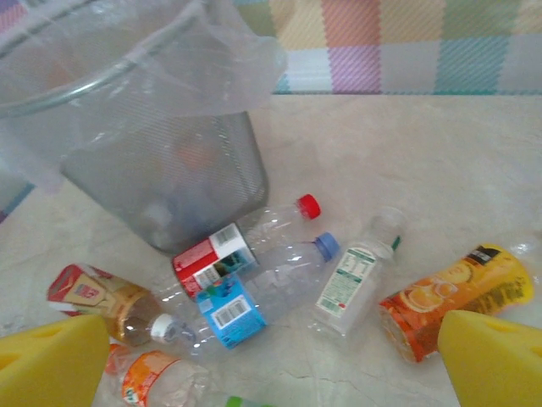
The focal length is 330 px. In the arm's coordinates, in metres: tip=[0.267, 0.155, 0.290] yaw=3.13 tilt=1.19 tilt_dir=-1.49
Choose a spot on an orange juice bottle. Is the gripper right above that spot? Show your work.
Orange juice bottle: at (458, 292)
Spot straight below the gripper: below the picture
Offset right in the picture: about 0.115 m
Offset up in the picture: about 0.096 m
Picture right, in the arm's axes = (cos(yaw), sin(yaw)) = (cos(3.13), sin(3.13)) = (-1.000, 0.012)
Picture up, in the arm's axes = (-sin(yaw), cos(yaw)) = (-0.012, -1.000)
Move = offset right * picture right + offset up * picture up = 0.115 * (-1.000, 0.012) + 0.096 * (-0.012, -1.000) = (-0.116, -0.095) m
Goal = tip + move = (0.267, 0.155) + (-0.116, -0.095) = (0.151, 0.060) m
Distance to move = sqrt((-0.116)^2 + (-0.095)^2) = 0.150 m
Lined up (within 0.02 m)? 0.150 >= 0.02, so no
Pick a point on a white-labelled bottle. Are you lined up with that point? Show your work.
White-labelled bottle: at (351, 279)
Spot straight below the gripper: below the picture
Offset right in the picture: about 0.028 m
Offset up in the picture: about 0.122 m
Picture right, in the arm's axes = (cos(yaw), sin(yaw)) = (cos(3.13), sin(3.13)) = (-1.000, 0.012)
Picture up, in the arm's axes = (-sin(yaw), cos(yaw)) = (-0.012, -1.000)
Move = offset right * picture right + offset up * picture up = 0.028 * (-1.000, 0.012) + 0.122 * (-0.012, -1.000) = (-0.029, -0.122) m
Goal = tip + move = (0.267, 0.155) + (-0.029, -0.122) = (0.238, 0.033) m
Distance to move = sqrt((-0.029)^2 + (-0.122)^2) = 0.125 m
Lined up (within 0.02 m)? 0.125 >= 0.02, so no
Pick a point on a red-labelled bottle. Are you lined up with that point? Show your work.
Red-labelled bottle: at (212, 254)
Spot straight below the gripper: below the picture
Offset right in the picture: about -0.123 m
Offset up in the picture: about 0.176 m
Picture right, in the arm's axes = (cos(yaw), sin(yaw)) = (cos(3.13), sin(3.13)) = (-1.000, 0.012)
Picture up, in the arm's axes = (-sin(yaw), cos(yaw)) = (-0.012, -1.000)
Move = offset right * picture right + offset up * picture up = -0.123 * (-1.000, 0.012) + 0.176 * (-0.012, -1.000) = (0.121, -0.177) m
Goal = tip + move = (0.267, 0.155) + (0.121, -0.177) = (0.388, -0.022) m
Distance to move = sqrt(0.121^2 + (-0.177)^2) = 0.214 m
Lined up (within 0.02 m)? 0.214 >= 0.02, so no
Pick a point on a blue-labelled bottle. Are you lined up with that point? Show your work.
Blue-labelled bottle: at (233, 309)
Spot straight below the gripper: below the picture
Offset right in the picture: about -0.092 m
Offset up in the picture: about 0.105 m
Picture right, in the arm's axes = (cos(yaw), sin(yaw)) = (cos(3.13), sin(3.13)) = (-1.000, 0.012)
Picture up, in the arm's axes = (-sin(yaw), cos(yaw)) = (-0.012, -1.000)
Move = offset right * picture right + offset up * picture up = -0.092 * (-1.000, 0.012) + 0.105 * (-0.012, -1.000) = (0.091, -0.106) m
Goal = tip + move = (0.267, 0.155) + (0.091, -0.106) = (0.358, 0.049) m
Distance to move = sqrt(0.091^2 + (-0.106)^2) = 0.140 m
Lined up (within 0.02 m)? 0.140 >= 0.02, so no
